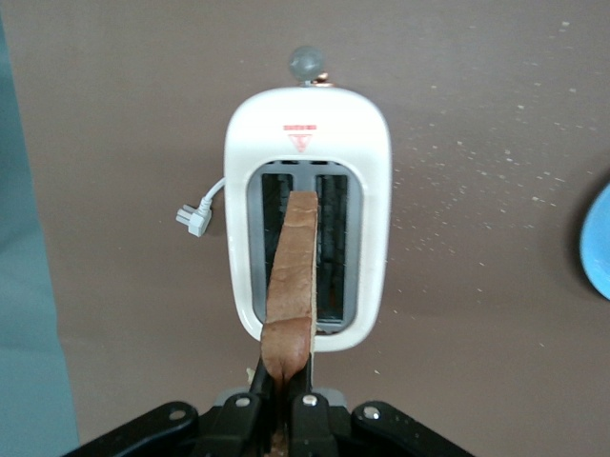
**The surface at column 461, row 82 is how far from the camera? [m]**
~0.385 m

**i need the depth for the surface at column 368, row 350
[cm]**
~50.8 cm

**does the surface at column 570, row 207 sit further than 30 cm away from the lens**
Yes

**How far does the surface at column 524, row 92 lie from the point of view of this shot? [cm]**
~38.2 cm

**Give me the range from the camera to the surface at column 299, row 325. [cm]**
~13.6 cm

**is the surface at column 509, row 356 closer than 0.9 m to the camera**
Yes

